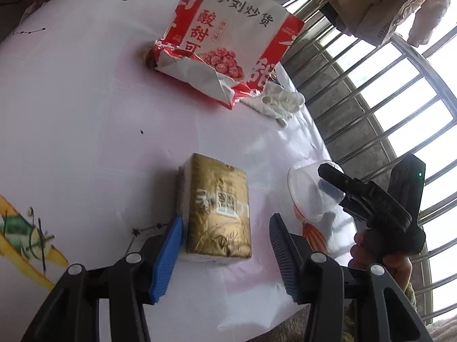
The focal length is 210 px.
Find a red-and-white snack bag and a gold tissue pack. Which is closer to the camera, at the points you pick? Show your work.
Red-and-white snack bag: pixel (227, 37), depth ≈ 24.7 cm
Gold tissue pack: pixel (214, 204), depth ≈ 13.8 cm
Compare the depths: 13.8 < 24.7
Answer: gold tissue pack
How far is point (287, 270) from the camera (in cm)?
8.3
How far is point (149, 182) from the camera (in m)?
0.149
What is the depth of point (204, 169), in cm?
14.6
